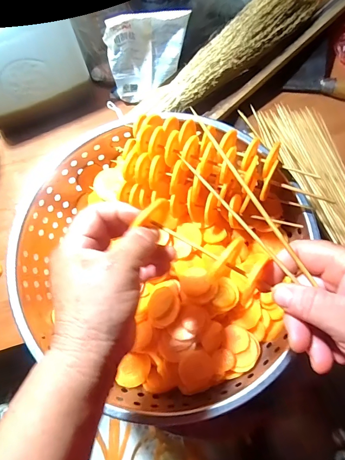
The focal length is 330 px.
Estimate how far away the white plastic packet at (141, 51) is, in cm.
45.2
